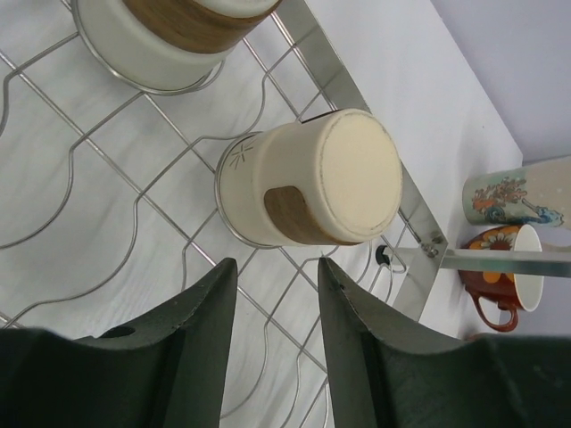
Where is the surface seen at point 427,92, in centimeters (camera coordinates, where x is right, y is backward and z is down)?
(19.3, -47.1, -16.9)

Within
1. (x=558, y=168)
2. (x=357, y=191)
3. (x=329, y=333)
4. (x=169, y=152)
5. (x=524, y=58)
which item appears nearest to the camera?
(x=329, y=333)

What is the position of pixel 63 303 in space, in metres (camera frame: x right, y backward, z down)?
(-0.128, -0.201, 0.050)

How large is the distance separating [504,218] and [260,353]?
38.9 cm

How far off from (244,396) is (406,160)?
32.0 cm

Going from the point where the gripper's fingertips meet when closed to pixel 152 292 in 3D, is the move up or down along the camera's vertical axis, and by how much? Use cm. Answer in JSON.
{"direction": "down", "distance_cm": 3.0}

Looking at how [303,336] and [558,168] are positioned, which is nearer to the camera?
[303,336]

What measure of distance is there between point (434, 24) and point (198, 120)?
0.416 m

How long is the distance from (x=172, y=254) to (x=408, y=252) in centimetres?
22.5

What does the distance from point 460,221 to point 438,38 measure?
266mm

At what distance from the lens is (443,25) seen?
0.510m

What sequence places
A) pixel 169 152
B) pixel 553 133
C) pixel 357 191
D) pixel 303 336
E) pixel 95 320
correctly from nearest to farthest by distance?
1. pixel 357 191
2. pixel 95 320
3. pixel 169 152
4. pixel 303 336
5. pixel 553 133

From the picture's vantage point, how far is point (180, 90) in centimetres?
19.8

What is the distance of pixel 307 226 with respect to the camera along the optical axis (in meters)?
0.165

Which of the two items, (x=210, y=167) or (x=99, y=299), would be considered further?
(x=210, y=167)

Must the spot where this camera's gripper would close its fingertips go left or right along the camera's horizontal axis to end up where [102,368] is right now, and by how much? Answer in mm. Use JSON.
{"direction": "left", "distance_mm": 19}

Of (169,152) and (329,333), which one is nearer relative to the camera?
(329,333)

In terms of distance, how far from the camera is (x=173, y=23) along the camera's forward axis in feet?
0.448

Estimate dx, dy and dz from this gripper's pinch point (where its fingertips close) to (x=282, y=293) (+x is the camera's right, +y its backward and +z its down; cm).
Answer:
(0.1, -14.9, 4.5)

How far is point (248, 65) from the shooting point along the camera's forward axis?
290 millimetres

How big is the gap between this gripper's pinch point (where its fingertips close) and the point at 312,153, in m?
0.051

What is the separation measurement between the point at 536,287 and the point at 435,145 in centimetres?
23.7

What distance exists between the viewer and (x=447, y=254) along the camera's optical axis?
326 mm

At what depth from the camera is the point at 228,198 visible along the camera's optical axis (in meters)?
0.203

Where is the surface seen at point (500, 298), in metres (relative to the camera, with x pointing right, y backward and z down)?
(0.275, -0.442, 0.104)

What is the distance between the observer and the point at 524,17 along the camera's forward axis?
1.561 ft

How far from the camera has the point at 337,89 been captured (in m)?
0.271
